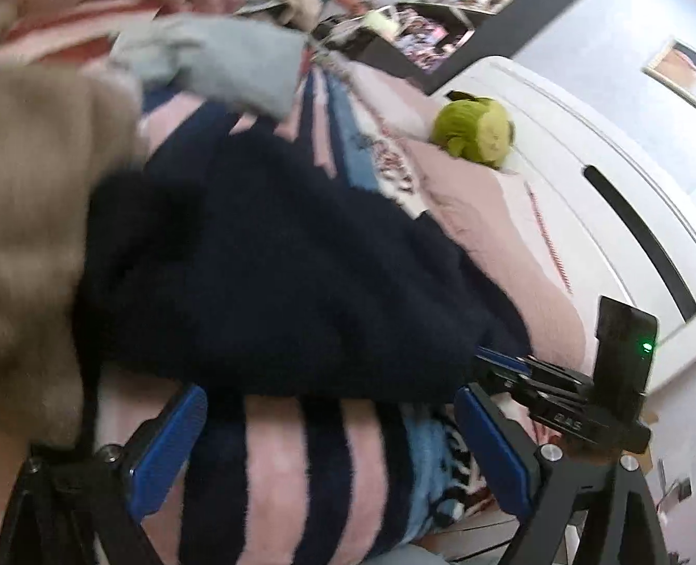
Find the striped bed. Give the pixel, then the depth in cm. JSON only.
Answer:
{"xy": [276, 470], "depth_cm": 13.4}

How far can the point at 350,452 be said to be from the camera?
0.17 meters

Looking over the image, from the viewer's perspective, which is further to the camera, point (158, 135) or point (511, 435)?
point (158, 135)

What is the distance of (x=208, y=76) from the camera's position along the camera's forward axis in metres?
0.33

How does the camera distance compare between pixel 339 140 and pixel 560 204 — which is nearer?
pixel 339 140

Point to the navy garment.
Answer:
(281, 267)

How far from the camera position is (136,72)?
0.822 feet

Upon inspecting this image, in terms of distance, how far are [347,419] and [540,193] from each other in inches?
36.85

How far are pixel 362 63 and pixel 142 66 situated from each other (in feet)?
4.24

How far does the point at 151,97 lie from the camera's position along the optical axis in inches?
10.82

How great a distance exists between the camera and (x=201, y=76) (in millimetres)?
327

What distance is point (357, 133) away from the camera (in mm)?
670

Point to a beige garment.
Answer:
(6, 236)

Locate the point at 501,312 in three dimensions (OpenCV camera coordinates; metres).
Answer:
(0.183, 0.034, 0.347)

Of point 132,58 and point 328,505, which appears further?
point 132,58

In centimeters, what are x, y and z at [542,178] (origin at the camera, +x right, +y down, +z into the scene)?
(61.0, -33.0, 82.2)

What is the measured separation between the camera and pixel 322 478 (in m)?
0.15

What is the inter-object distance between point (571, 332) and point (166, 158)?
0.64 metres

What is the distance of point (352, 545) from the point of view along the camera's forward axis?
0.14 meters

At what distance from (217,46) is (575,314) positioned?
0.77 metres
